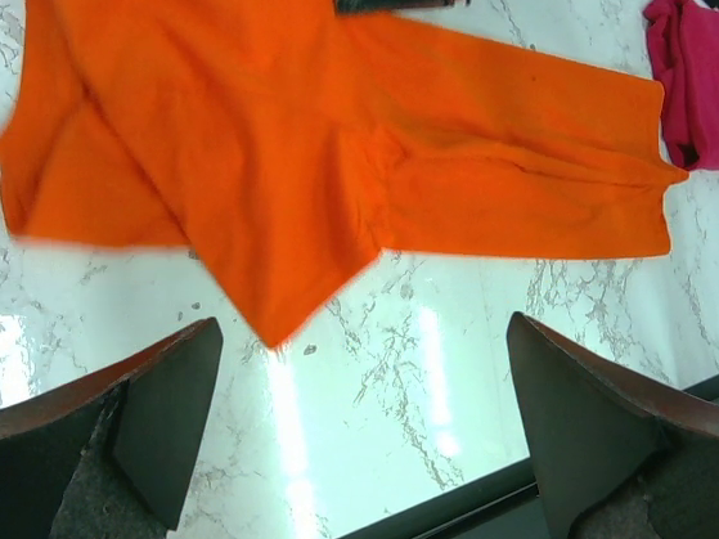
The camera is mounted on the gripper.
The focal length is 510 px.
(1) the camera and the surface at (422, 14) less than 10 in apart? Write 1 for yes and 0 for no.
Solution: 0
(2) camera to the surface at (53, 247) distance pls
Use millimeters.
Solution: 297 mm
